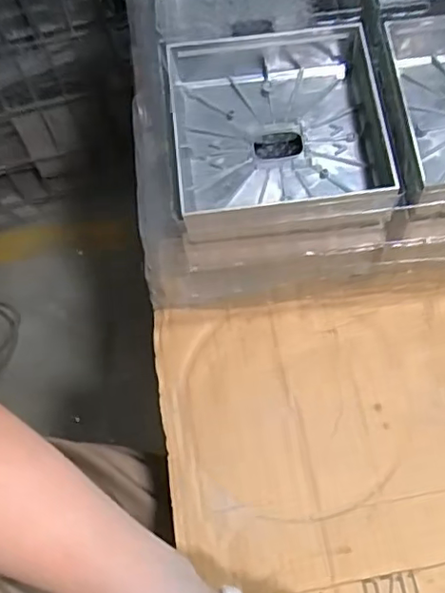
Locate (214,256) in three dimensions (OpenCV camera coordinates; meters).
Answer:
(-0.004, -0.026, 0.410)

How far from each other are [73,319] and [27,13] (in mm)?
568

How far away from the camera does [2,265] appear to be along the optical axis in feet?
4.322

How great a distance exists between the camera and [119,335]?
127.7 cm

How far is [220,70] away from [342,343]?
218 millimetres

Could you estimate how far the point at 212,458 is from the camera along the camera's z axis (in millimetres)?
415

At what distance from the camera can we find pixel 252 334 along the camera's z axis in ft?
1.487

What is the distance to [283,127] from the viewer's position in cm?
43.4

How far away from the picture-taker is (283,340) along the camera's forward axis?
17.62 inches

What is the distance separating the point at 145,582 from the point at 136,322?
3.281 ft

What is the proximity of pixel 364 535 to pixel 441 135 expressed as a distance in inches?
11.13

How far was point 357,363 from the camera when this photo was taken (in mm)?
435

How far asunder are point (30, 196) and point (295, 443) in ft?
3.468

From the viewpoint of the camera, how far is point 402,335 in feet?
1.447

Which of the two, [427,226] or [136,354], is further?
[136,354]

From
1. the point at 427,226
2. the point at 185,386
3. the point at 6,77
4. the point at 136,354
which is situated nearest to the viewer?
the point at 427,226

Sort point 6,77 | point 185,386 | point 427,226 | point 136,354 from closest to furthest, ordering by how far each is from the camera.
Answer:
point 427,226 < point 185,386 < point 6,77 < point 136,354

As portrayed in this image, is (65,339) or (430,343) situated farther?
(65,339)

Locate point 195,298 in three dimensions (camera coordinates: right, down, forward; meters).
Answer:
(-0.020, 0.003, 0.471)

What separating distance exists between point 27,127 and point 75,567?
1004mm

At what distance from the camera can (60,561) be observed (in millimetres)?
291

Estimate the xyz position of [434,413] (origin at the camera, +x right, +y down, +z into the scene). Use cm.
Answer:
(15.3, 8.5, 41.3)

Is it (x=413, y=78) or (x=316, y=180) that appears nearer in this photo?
(x=316, y=180)
